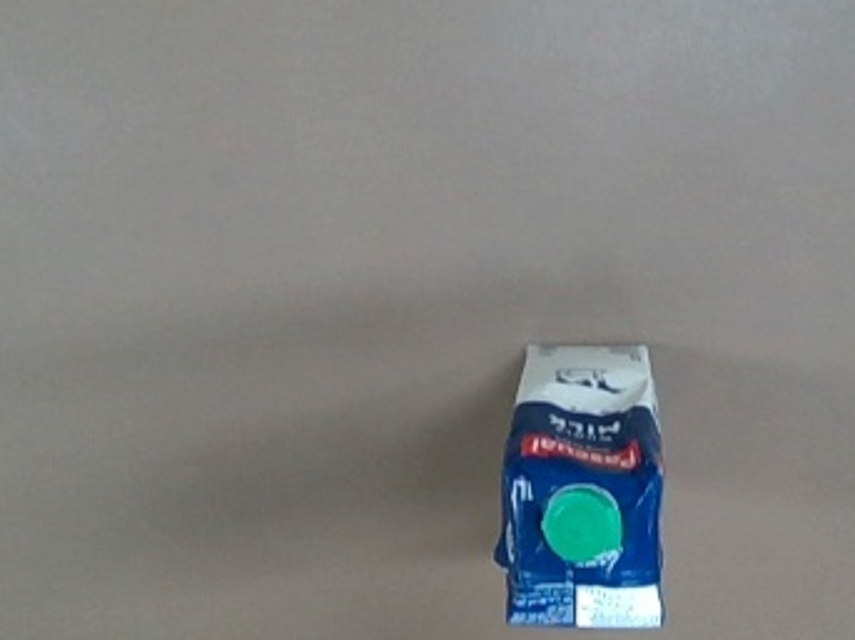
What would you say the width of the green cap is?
3.5 centimetres
